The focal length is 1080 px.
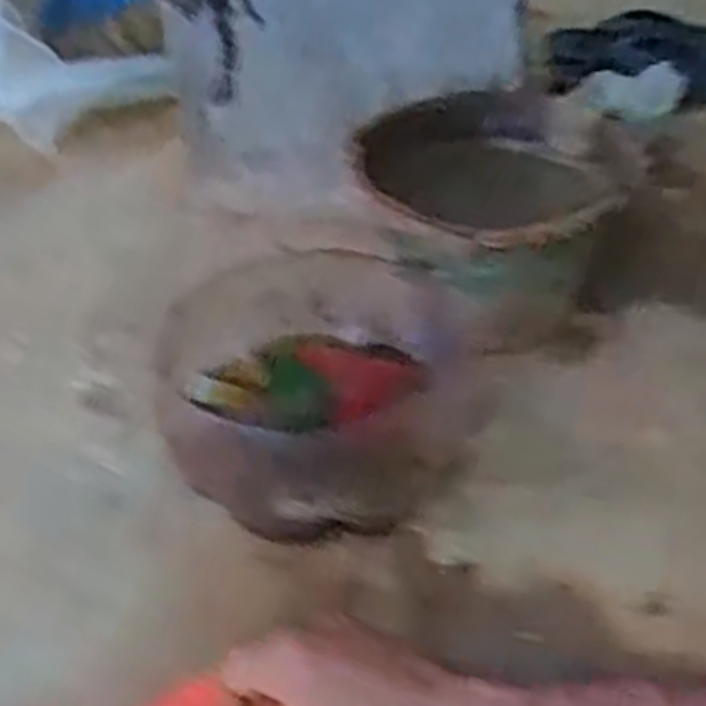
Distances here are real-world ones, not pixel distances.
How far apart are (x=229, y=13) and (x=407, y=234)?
335 millimetres

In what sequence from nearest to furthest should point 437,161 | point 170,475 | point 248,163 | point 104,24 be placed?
point 170,475
point 437,161
point 248,163
point 104,24

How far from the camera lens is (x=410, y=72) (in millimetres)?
1182

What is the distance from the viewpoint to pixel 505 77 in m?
1.193

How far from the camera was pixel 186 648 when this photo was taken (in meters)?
0.737

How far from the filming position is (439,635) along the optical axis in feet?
2.445

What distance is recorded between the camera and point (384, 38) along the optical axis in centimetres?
113.6

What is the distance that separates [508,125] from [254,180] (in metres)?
0.311

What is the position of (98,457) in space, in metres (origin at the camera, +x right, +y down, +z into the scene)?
(-0.218, 0.089, 0.914)

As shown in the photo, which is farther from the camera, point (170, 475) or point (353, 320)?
point (353, 320)

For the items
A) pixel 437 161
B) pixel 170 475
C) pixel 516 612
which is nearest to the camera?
pixel 516 612

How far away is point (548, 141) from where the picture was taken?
1.020 metres

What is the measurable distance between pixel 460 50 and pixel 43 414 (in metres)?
0.576

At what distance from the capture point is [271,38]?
1069mm

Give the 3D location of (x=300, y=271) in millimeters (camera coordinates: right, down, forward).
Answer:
(-45, -69, 911)

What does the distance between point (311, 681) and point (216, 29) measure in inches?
29.73

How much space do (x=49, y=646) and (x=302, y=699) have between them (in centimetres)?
32.9

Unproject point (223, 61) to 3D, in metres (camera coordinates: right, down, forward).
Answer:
(-0.132, -0.297, 1.082)

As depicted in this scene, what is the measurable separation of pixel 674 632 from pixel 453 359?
0.286m

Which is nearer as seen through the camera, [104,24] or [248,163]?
[248,163]

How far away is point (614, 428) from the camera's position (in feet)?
3.025

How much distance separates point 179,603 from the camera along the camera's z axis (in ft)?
2.509

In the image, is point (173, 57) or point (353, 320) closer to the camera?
point (353, 320)
